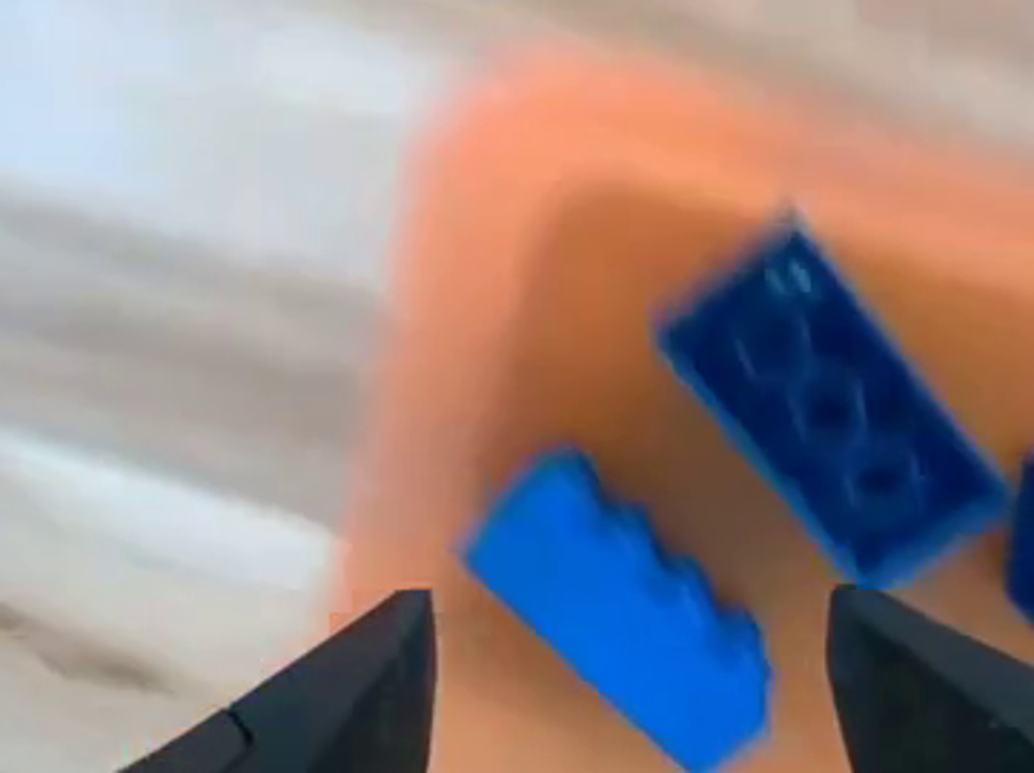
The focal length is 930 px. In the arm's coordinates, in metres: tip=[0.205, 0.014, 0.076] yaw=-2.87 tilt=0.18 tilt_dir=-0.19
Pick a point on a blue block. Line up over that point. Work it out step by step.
Blue block: pixel (565, 551)
Spot straight below the gripper: (677, 434)
Error right in the image: about -0.018 m
Error up in the image: about -0.013 m
Image right, in the arm's axes = (cos(yaw), sin(yaw)) = (cos(-2.87), sin(-2.87)) = (-0.963, -0.268)
Image up, in the arm's axes = (-sin(yaw), cos(yaw)) = (0.268, -0.963)
Move = error right * image right + error up * image up = -0.018 * (-0.963, -0.268) + (-0.013) * (0.268, -0.963) = (0.014, 0.017) m
New position = tip + move = (0.205, 0.014) + (0.014, 0.017) = (0.219, 0.031) m
Distance to move = sqrt(0.014^2 + 0.017^2) = 0.022 m
Lined up before the move (within 0.02 m)? 0.022 >= 0.02, so no
